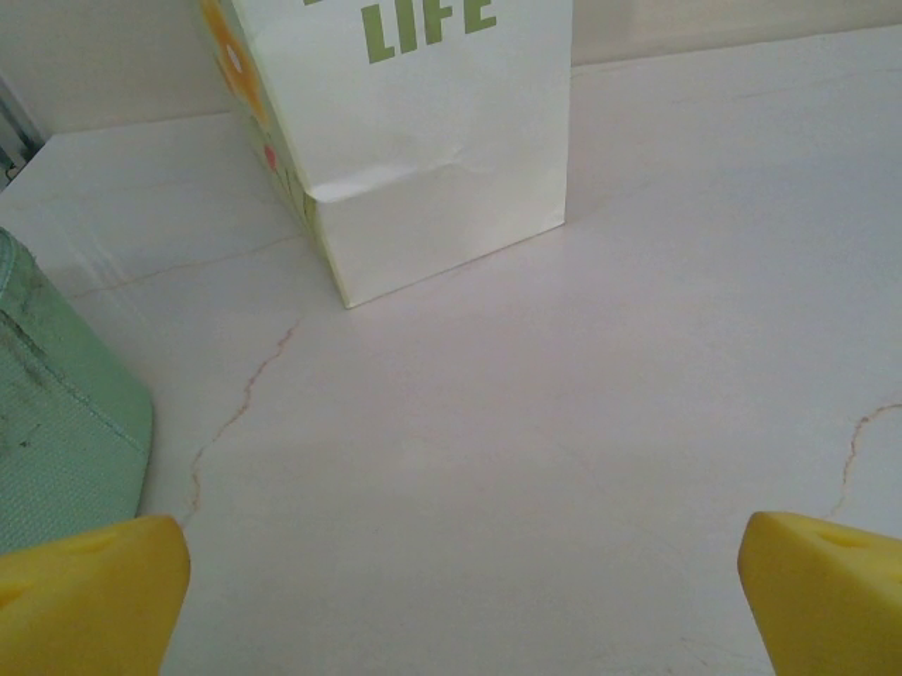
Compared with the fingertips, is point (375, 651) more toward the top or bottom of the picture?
bottom
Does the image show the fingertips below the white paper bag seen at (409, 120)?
yes
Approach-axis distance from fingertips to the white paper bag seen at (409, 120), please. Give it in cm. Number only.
14
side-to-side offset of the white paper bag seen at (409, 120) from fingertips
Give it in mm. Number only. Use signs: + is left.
17
